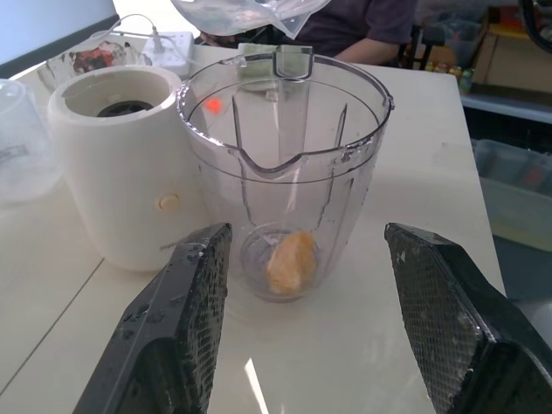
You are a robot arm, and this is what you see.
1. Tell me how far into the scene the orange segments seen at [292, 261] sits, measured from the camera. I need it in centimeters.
Around 27.6 centimeters.
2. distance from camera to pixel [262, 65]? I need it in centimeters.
Around 25.6 centimeters.
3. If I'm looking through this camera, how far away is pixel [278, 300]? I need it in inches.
12.3 inches from the camera.
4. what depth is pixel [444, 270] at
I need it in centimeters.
7.0 centimeters from the camera.
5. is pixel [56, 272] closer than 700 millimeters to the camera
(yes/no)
yes
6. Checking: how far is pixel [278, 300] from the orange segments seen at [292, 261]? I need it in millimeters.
I get 56 millimeters.
